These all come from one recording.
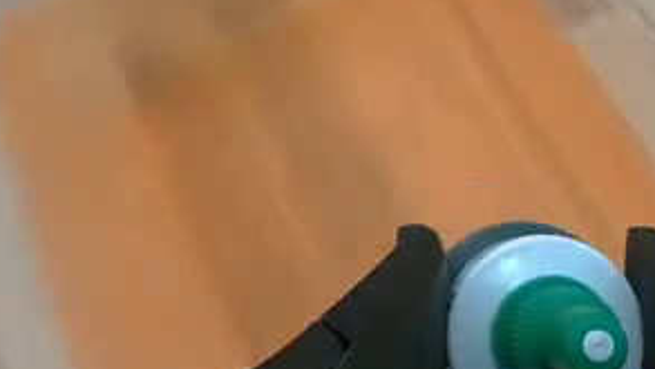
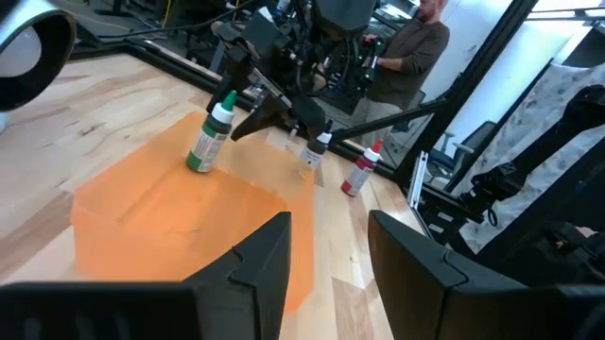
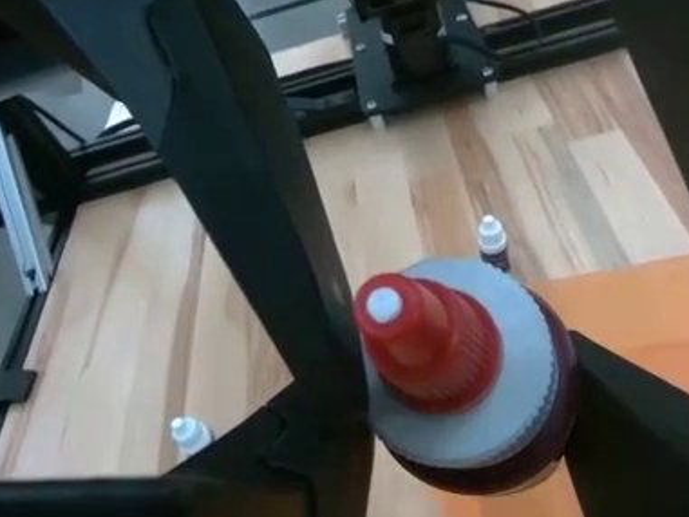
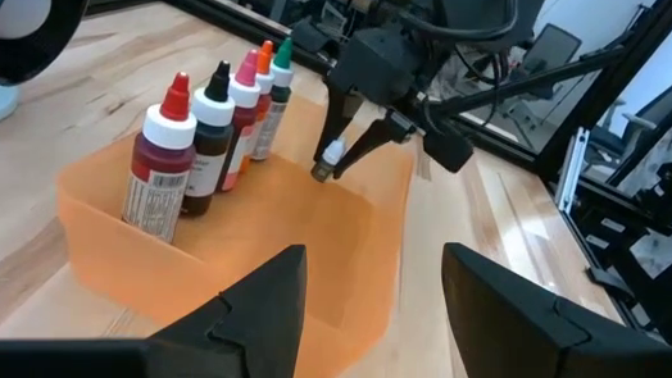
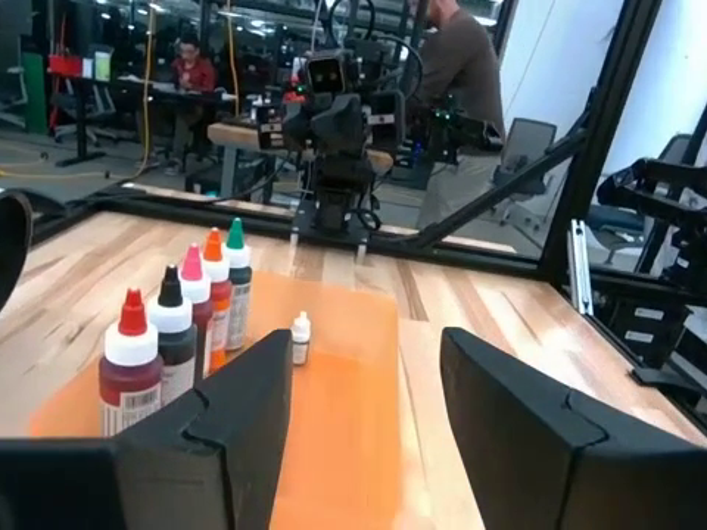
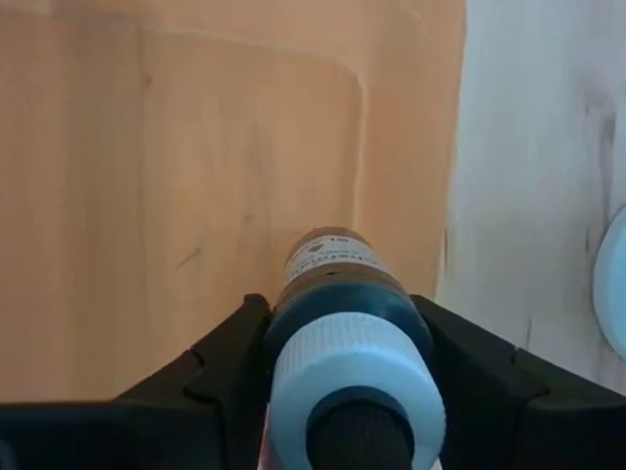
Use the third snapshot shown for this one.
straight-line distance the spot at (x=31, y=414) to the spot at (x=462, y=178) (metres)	0.359
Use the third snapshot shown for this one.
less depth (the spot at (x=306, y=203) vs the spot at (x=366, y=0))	spot at (x=306, y=203)
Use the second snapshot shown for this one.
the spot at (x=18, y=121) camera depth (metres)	0.349
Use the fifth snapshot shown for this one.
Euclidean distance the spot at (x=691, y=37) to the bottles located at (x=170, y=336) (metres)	4.074
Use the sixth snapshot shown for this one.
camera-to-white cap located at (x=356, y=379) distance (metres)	0.067
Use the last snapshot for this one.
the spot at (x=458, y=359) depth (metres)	0.076
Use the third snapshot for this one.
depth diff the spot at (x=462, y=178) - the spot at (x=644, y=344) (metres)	0.137
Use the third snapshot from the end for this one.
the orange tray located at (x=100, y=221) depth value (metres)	0.206
